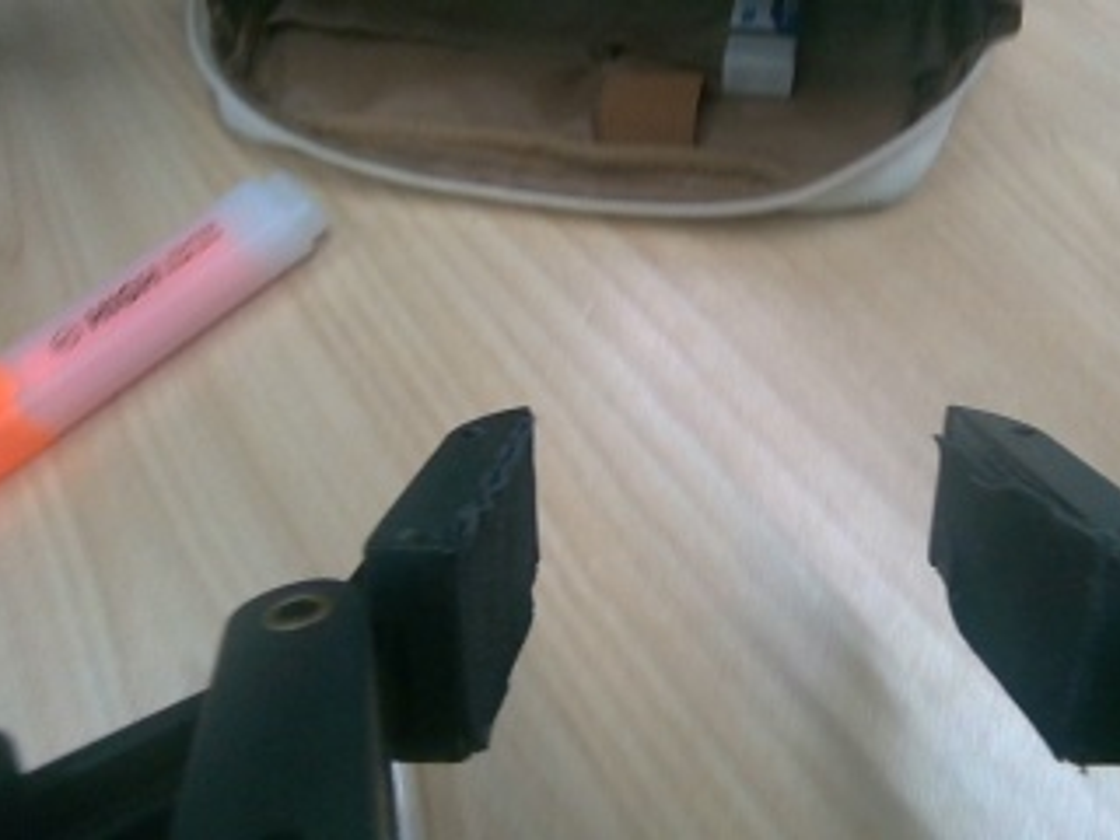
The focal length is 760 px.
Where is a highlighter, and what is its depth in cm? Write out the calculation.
Location: (5, 411)
Edges: (79, 301), (136, 381)
Span in pixels = sqrt((136 - 79)**2 + (381 - 301)**2) = 98 px
Physical span ~ 2.3 cm
Distance = focal length * physical span / span in pixels = 760 * 2.3 / 98 = 17.8 cm
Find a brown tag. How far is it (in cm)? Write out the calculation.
Location: (649, 96)
Edges: (600, 104), (698, 108)
Span in pixels = sqrt((698 - 600)**2 + (108 - 104)**2) = 98 px
Physical span ~ 2.5 cm
Distance = focal length * physical span / span in pixels = 760 * 2.5 / 98 = 19.4 cm
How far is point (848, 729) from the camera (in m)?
0.136
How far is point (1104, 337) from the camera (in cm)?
16.5
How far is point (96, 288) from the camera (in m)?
0.185
